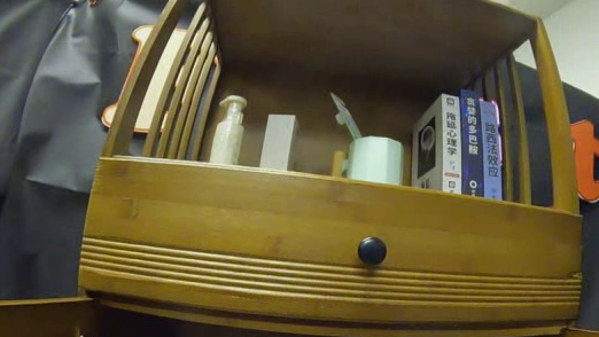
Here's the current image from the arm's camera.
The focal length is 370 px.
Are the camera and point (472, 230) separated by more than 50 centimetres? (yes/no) No
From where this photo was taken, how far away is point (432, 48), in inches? 26.4
